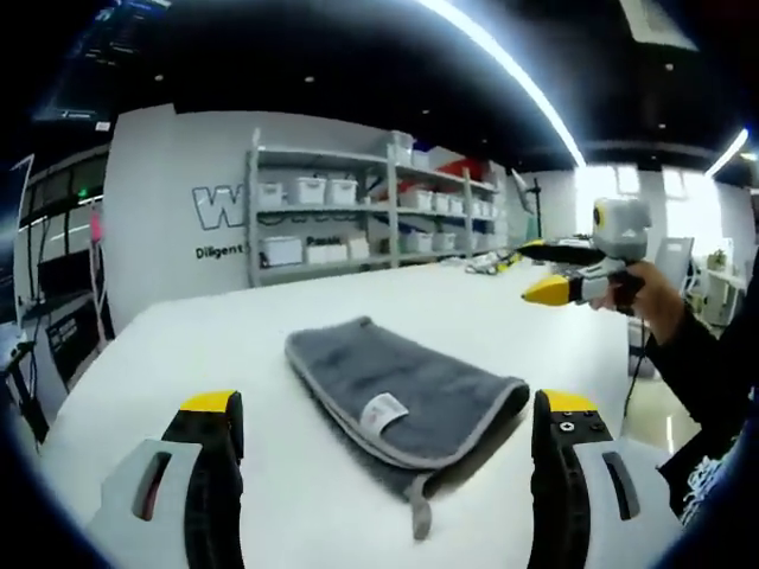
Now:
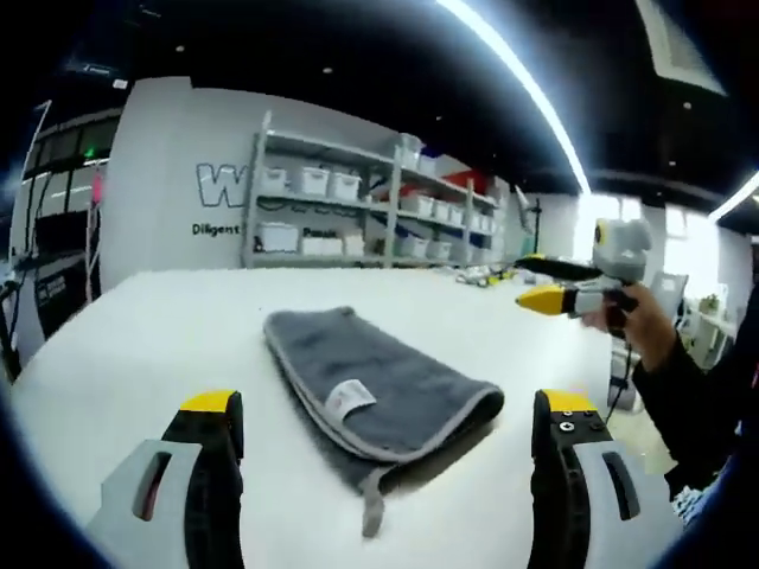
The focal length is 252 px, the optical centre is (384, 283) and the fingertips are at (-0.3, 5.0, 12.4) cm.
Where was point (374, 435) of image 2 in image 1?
[411, 445]
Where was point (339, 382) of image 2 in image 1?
[371, 397]
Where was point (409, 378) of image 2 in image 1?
[435, 383]
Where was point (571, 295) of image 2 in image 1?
[576, 284]
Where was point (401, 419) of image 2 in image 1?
[433, 425]
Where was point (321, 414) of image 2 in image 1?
[357, 430]
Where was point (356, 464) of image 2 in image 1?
[397, 473]
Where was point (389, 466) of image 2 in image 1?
[429, 472]
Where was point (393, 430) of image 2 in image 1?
[428, 438]
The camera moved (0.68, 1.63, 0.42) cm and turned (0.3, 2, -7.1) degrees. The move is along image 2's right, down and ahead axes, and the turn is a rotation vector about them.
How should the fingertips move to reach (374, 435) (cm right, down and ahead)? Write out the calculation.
In image 1: (411, 445)
Lens distortion: too large to triangulate
Estimated depth ~ 16.5 cm
Right of the camera ~ -0.7 cm
Down from the camera ~ 11.4 cm
Offset = (right, down, depth) - fingertips = (-0.7, 11.4, 16.5) - (-0.3, 5.0, 12.4) = (-0.4, 6.4, 4.1) cm
Between the fingers? no
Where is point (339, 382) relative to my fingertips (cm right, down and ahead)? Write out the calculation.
In image 1: (371, 397)
Lens distortion: too large to triangulate
Estimated depth ~ 24.2 cm
Right of the camera ~ -4.6 cm
Down from the camera ~ 10.1 cm
Offset = (right, down, depth) - fingertips = (-4.6, 10.1, 24.2) - (-0.3, 5.0, 12.4) = (-4.3, 5.1, 11.8) cm
Between the fingers? no
